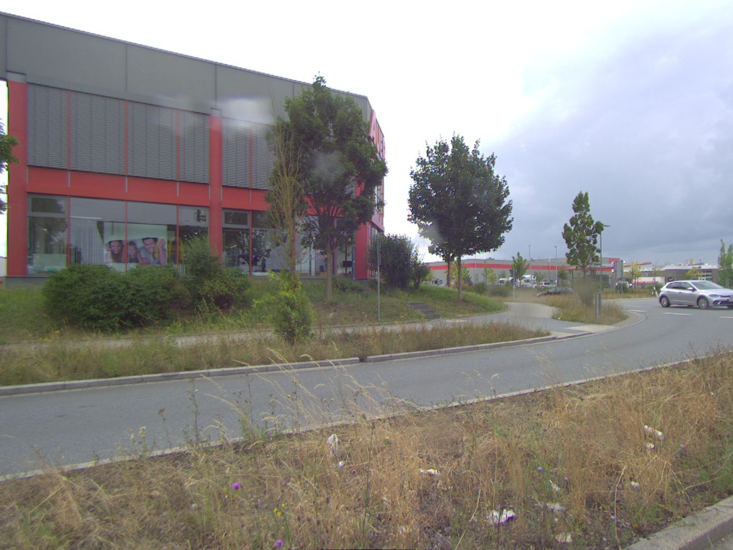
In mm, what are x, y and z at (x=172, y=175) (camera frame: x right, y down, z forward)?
(-9379, -4647, 22031)

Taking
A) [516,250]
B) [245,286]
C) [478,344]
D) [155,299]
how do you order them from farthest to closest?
1. [516,250]
2. [245,286]
3. [155,299]
4. [478,344]

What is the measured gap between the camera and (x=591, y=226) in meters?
24.3

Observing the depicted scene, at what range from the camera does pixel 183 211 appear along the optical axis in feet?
91.3

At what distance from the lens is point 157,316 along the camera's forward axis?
14.6m

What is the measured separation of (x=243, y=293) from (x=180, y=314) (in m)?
3.59

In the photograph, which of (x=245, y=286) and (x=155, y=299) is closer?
(x=155, y=299)

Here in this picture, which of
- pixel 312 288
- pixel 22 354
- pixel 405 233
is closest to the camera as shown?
pixel 22 354

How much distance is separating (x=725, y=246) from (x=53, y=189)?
234 ft

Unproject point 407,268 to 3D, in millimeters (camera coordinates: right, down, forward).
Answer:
(2268, -356, 24818)

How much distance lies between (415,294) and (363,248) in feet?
16.2

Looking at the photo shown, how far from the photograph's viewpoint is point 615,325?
15395mm

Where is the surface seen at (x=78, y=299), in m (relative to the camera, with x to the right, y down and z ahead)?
(-8.18, 0.67, 12.89)

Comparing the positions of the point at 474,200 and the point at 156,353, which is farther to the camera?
the point at 474,200

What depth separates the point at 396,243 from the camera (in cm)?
2446

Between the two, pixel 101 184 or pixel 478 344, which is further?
pixel 101 184

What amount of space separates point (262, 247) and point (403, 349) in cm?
399

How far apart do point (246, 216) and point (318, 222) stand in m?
6.27

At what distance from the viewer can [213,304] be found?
15975 millimetres

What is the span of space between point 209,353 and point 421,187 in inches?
600

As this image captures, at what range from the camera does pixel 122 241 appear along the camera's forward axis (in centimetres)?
2089

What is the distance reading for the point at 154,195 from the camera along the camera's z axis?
21620 millimetres

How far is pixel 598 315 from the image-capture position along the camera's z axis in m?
17.1
